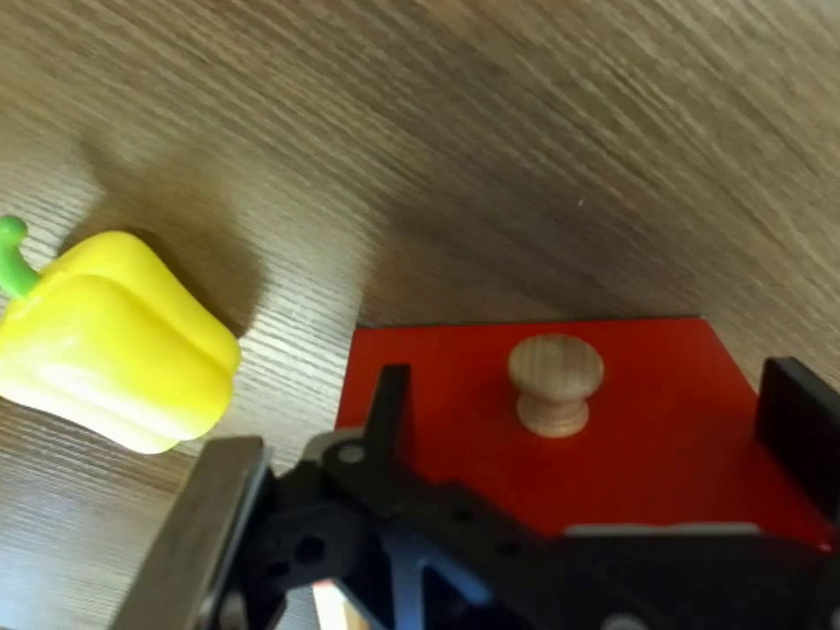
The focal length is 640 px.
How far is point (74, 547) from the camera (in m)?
0.286
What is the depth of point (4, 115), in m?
0.168
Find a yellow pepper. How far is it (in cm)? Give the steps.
Location: (108, 345)
Edges: (67, 419), (139, 240)
Apparent size = √((139 - 67)² + (419 - 240)²) = 193 px
True size ≈ 5.3 cm
Distance = focal length × true size / apparent size = 640 × 5.3 / 193 = 17.6 cm
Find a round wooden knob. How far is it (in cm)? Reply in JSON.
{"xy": [555, 371], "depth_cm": 16.2}
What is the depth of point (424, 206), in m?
0.188
